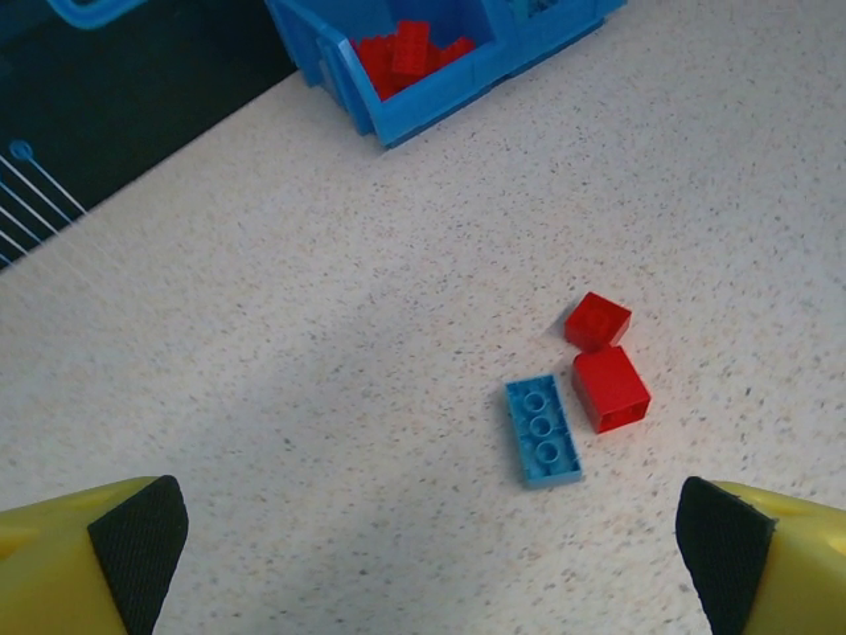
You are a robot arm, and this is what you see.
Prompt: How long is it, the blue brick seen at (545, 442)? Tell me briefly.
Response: Around 66mm, longest side.

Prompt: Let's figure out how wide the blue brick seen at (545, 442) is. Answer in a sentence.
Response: My estimate is 31mm.

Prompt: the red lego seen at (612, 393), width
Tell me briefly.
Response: About 35mm across.

